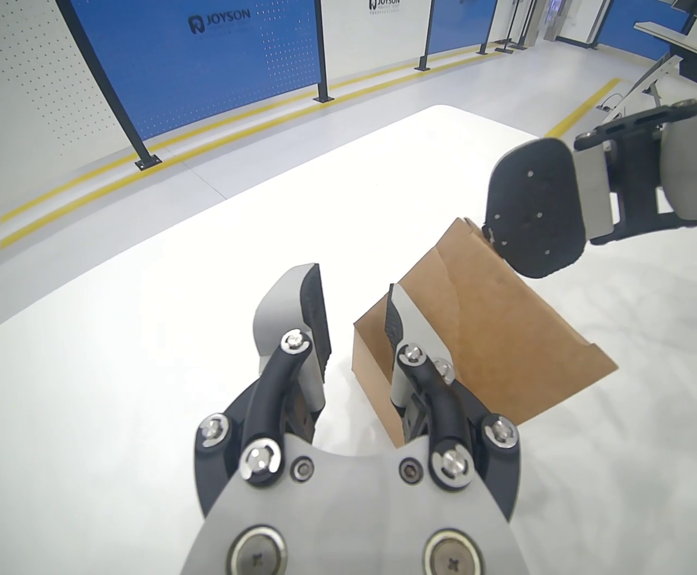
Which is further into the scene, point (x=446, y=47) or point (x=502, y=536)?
point (x=446, y=47)
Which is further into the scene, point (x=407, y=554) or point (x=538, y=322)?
point (x=538, y=322)
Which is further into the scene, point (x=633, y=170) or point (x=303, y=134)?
point (x=303, y=134)
